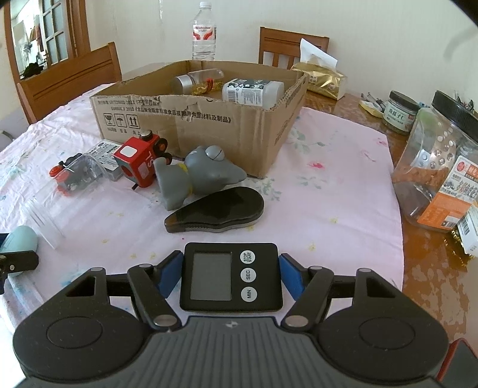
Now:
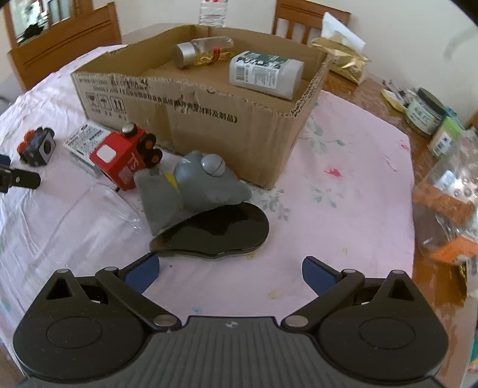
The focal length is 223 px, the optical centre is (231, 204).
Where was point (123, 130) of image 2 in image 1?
[141, 135]
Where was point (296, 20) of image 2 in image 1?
[280, 51]
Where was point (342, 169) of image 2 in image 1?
[324, 162]
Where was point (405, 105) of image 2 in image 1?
[382, 110]
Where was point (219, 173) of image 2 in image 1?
[219, 158]
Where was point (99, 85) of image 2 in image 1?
[117, 105]
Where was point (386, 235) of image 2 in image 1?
[370, 208]
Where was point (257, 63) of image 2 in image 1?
[244, 86]
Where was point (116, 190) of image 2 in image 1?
[133, 188]
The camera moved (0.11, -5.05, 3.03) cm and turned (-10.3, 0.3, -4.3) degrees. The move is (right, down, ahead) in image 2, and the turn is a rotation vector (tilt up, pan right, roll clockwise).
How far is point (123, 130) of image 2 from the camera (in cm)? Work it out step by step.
In image 1: (141, 135)
Lens distortion: too large to triangulate
Depth ≈ 14.9 cm
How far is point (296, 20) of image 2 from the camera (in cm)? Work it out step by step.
In image 1: (280, 51)
Lens distortion: too large to triangulate
Depth ≈ 80.1 cm
